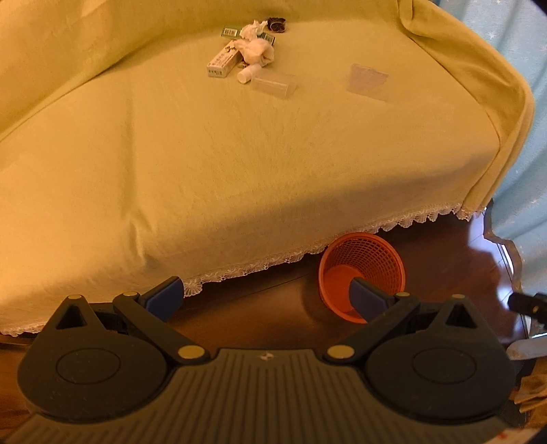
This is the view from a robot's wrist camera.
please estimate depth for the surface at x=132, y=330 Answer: roughly 72 millimetres
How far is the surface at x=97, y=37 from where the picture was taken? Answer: roughly 392 millimetres
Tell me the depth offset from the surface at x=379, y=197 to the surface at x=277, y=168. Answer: roughly -57 millimetres
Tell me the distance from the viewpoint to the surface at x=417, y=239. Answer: roughly 708 millimetres
